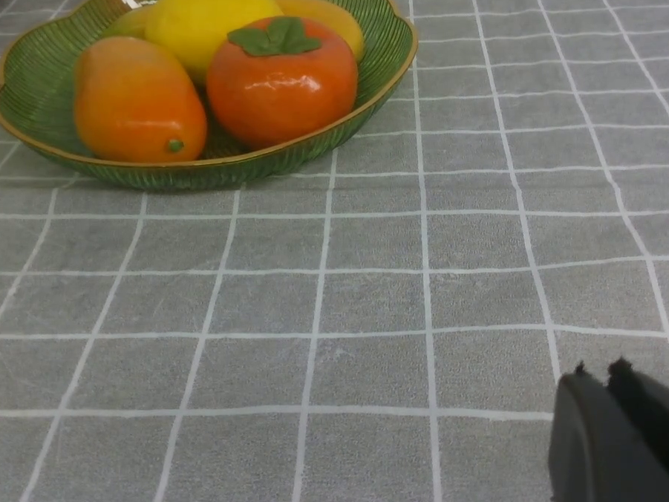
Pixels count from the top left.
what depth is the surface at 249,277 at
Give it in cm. ~31.3 cm
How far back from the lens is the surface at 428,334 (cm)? ~27.8 cm
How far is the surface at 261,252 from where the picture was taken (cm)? ~32.4 cm
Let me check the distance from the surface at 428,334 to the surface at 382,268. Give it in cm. ~4.5 cm
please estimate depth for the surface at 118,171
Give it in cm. ~33.4 cm
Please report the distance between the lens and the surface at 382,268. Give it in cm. ~31.0 cm
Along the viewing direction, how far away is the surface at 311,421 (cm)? ~25.1 cm
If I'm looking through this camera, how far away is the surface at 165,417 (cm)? ~25.9 cm
